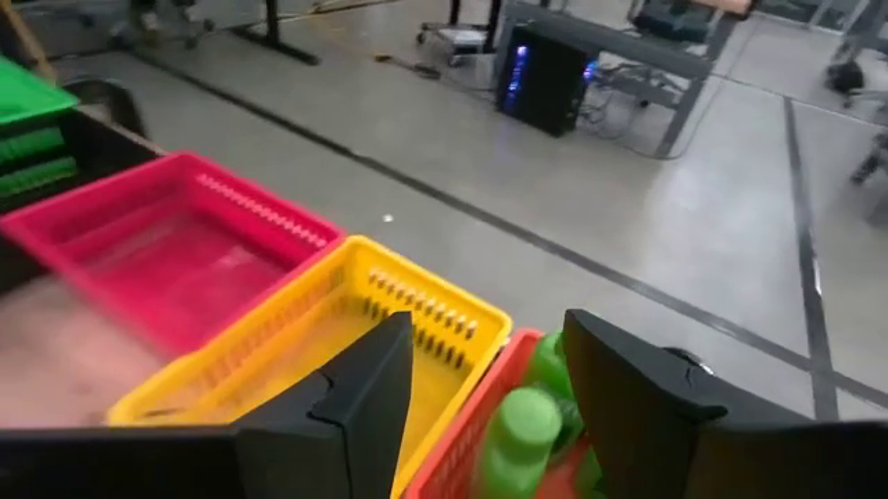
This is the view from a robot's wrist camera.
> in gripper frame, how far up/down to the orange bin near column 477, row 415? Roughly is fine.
It's 0.09 m down.
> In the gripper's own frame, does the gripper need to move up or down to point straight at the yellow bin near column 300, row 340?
The gripper should go down.
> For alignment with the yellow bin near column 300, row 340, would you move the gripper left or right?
Left for the yellow bin near column 300, row 340.
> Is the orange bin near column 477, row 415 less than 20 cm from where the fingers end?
yes
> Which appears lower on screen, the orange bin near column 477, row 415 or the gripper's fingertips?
The orange bin near column 477, row 415 is lower in the photo.
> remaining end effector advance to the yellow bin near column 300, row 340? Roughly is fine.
Something like 0.13 m.
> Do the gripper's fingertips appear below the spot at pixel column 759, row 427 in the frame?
No.
